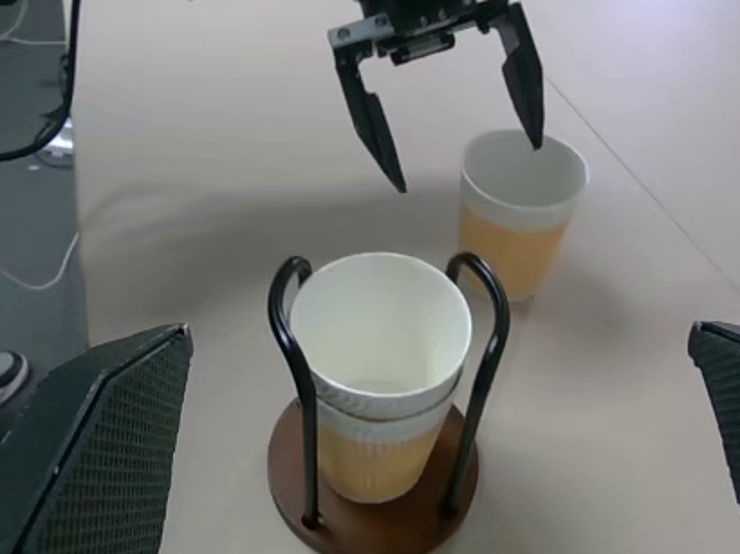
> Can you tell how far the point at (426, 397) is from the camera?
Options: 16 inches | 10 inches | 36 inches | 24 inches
10 inches
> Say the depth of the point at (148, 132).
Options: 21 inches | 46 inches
21 inches
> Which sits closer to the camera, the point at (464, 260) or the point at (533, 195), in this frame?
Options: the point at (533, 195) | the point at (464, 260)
the point at (464, 260)
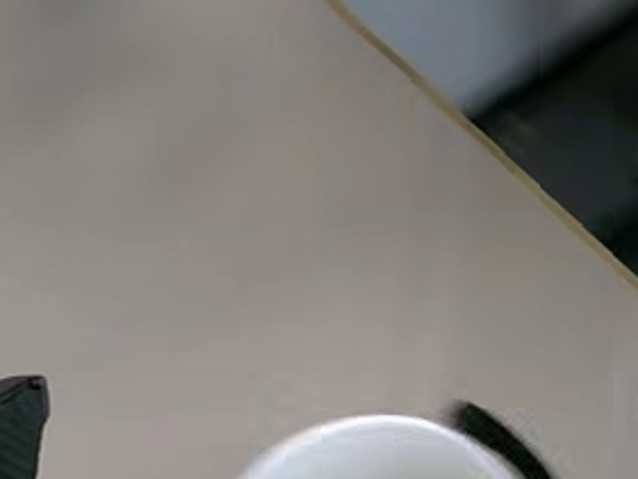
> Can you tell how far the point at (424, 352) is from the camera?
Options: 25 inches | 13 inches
13 inches
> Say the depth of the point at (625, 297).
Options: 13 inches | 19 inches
13 inches
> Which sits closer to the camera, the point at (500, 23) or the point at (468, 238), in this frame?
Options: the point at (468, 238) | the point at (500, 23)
the point at (468, 238)
